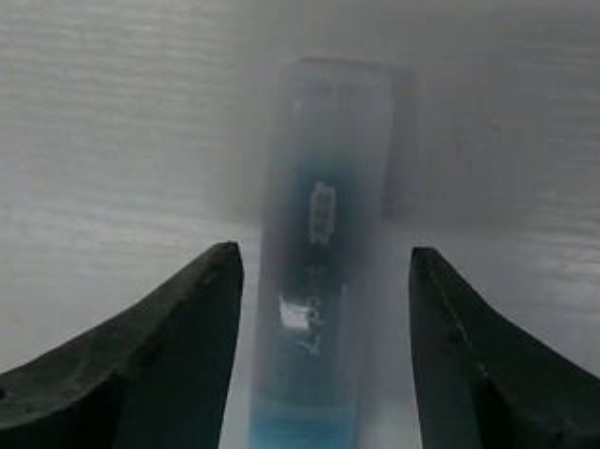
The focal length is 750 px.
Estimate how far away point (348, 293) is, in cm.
15.8
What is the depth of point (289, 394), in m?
0.16
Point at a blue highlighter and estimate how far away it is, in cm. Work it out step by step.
Location: (337, 107)
Opposite edges: (259, 303), (369, 315)
Apparent span = √((369 − 259)² + (315 − 303)²) = 111 px
True span ≈ 2.4 cm
Distance from the camera = focal length × true span ÷ apparent span = 750 × 2.4 ÷ 111 = 16.2 cm
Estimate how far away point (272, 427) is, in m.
0.17
